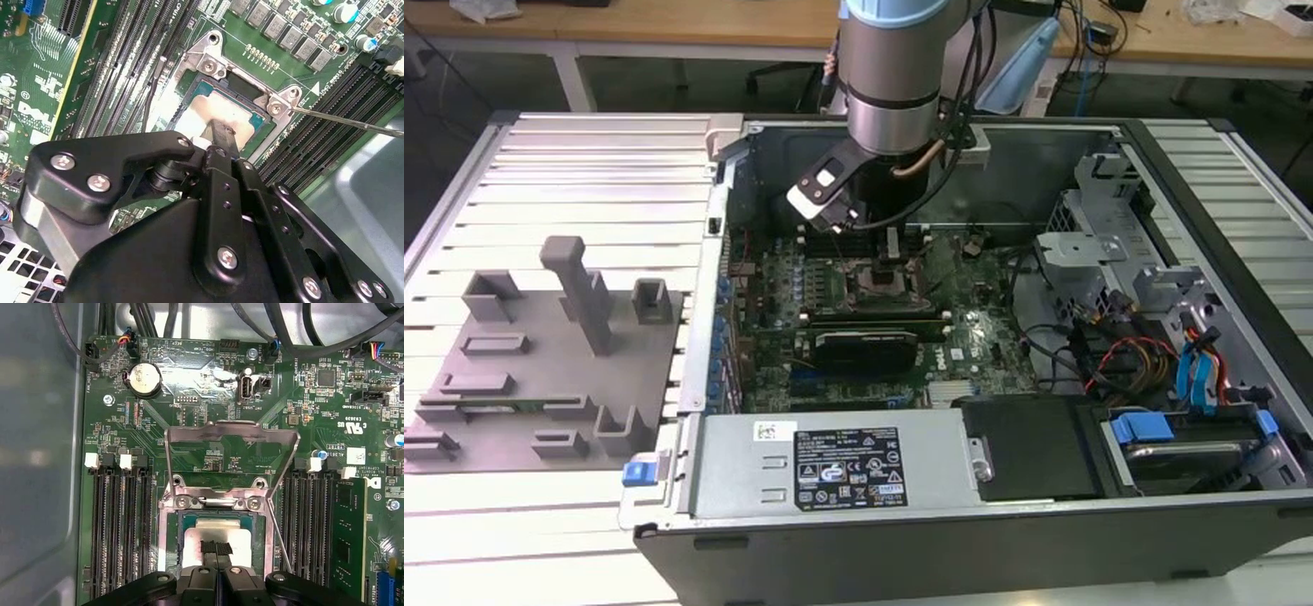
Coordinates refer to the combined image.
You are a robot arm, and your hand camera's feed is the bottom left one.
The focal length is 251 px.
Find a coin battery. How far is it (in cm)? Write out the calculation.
Position in the image: (144, 379)
Endpoints: (123, 380), (161, 380)
Apparent size = 161 - 123 = 38 px
Physical size ~ 2.5 cm
Depth = focal length * physical size / apparent size = 251 * 2.5 / 38 = 16.5 cm
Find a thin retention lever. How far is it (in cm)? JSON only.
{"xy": [279, 534], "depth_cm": 16.5}
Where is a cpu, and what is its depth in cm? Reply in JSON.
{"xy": [239, 542], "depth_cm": 16.0}
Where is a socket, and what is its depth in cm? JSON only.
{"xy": [165, 542], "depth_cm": 16.6}
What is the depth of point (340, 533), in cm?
15.7
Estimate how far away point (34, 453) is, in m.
0.121
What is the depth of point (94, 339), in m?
0.168
